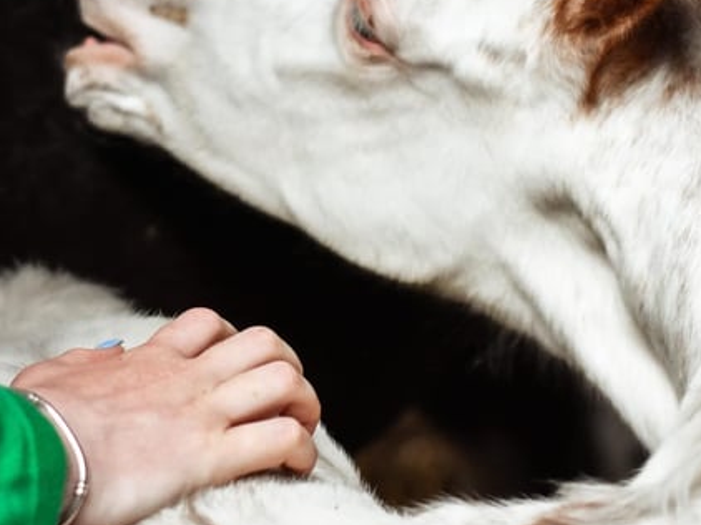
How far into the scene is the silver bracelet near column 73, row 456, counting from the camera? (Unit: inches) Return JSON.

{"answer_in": 38.4}

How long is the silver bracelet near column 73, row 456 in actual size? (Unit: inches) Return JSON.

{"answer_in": 2.4}

